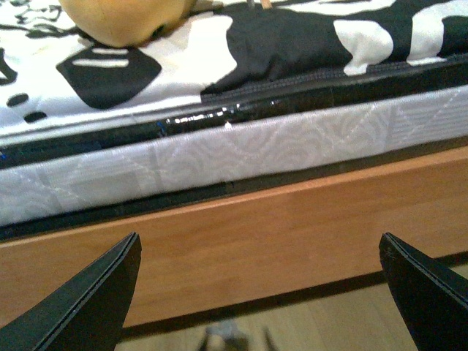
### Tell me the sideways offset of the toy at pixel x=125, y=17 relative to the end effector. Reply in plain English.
Measured left/right from the fingertips, the toy at pixel x=125, y=17 sits 90 mm to the left.

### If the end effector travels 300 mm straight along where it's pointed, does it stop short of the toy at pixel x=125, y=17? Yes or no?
No.

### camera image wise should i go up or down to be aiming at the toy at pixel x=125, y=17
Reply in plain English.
To be aimed dead at the toy at pixel x=125, y=17, I should move in my camera view up.

